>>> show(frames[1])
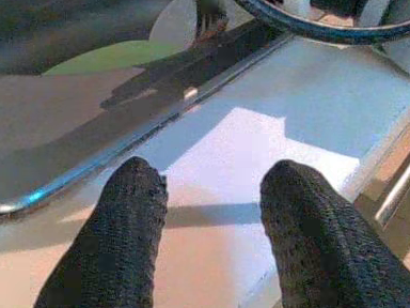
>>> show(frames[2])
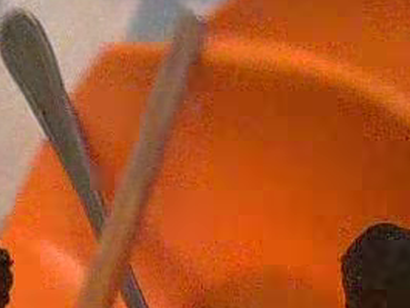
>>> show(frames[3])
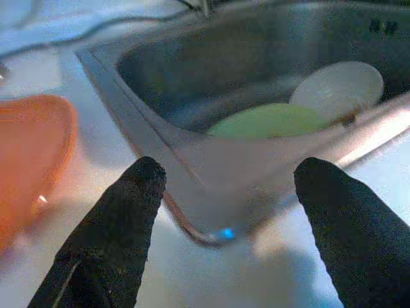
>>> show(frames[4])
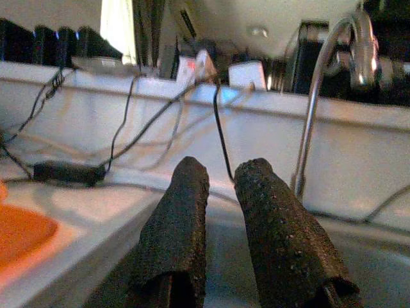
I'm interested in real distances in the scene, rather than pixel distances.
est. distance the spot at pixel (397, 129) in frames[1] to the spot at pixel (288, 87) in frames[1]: 50 mm
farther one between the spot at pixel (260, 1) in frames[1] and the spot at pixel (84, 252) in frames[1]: The spot at pixel (260, 1) in frames[1]
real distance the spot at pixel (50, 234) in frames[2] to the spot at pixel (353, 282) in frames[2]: 130 mm
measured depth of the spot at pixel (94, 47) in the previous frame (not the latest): 410 mm
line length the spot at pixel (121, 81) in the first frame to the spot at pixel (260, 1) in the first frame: 79 mm
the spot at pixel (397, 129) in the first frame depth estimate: 189 mm
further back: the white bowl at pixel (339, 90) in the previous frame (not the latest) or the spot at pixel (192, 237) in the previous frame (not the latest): The white bowl at pixel (339, 90) in the previous frame (not the latest)
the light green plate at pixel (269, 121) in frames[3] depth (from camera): 482 mm
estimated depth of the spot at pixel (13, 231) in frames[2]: 209 mm
